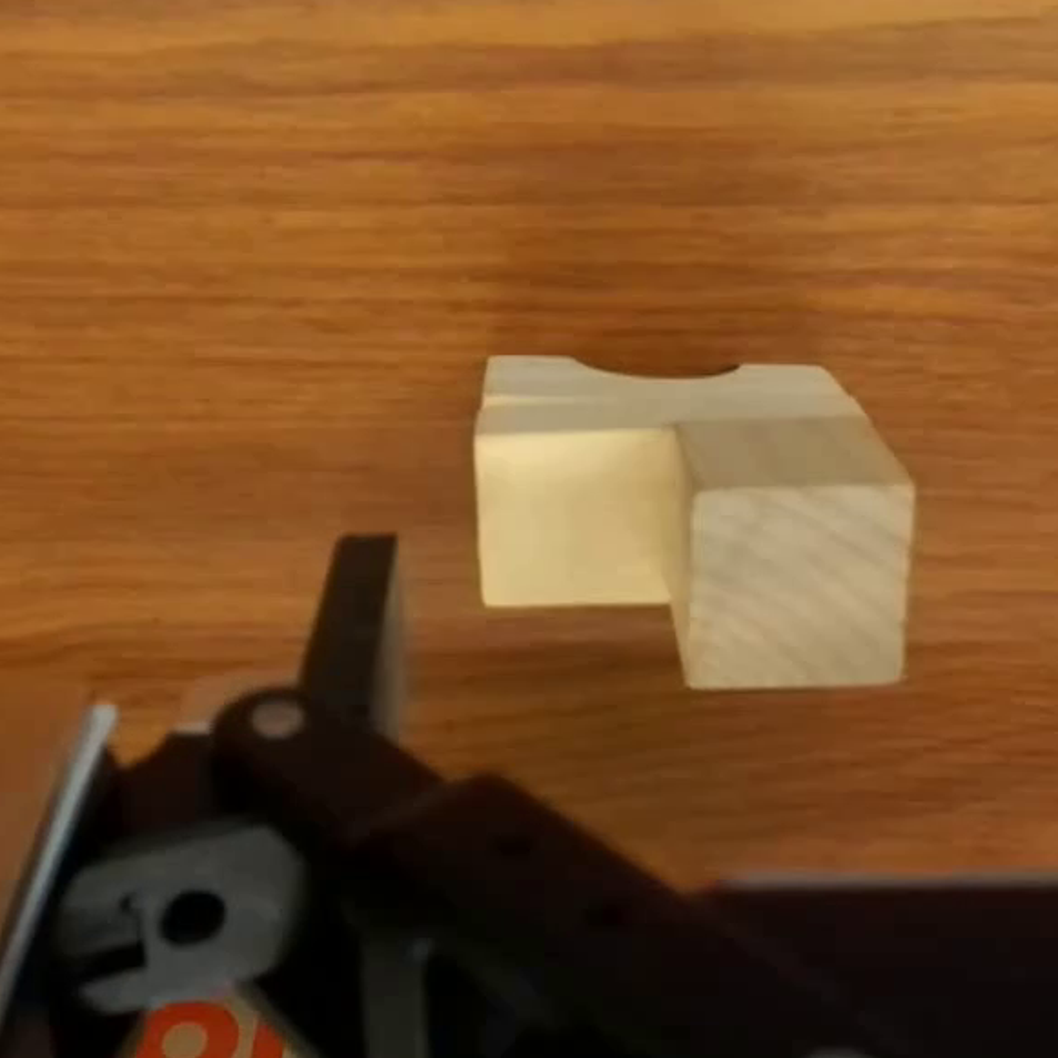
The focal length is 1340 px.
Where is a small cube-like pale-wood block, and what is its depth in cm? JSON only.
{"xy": [694, 494], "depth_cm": 18.6}
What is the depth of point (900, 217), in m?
0.240
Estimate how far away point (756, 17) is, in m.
0.230
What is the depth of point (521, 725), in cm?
27.2
